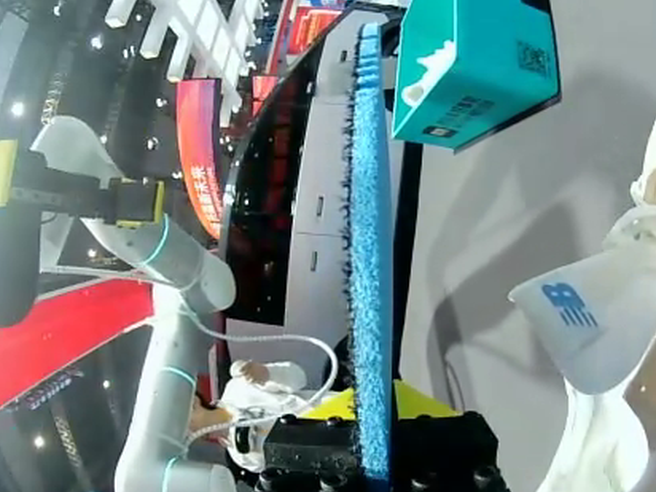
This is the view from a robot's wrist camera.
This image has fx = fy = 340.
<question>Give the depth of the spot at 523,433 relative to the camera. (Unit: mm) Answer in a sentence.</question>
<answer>Relative to the camera, the spot at 523,433 sits at a depth of 313 millimetres.</answer>
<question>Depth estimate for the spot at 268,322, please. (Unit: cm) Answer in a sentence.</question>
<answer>Looking through the camera, the spot at 268,322 is about 275.9 centimetres away.</answer>
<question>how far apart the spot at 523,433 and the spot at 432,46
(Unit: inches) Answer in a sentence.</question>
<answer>Between the spot at 523,433 and the spot at 432,46, the distance is 29.5 inches.</answer>
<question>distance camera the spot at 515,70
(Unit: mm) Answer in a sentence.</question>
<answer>The camera is separated from the spot at 515,70 by 299 millimetres.</answer>
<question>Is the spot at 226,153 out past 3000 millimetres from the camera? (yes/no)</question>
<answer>yes</answer>
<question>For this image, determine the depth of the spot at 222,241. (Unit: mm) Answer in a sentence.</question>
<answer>Seen from the camera, the spot at 222,241 lies at a depth of 2726 millimetres.</answer>
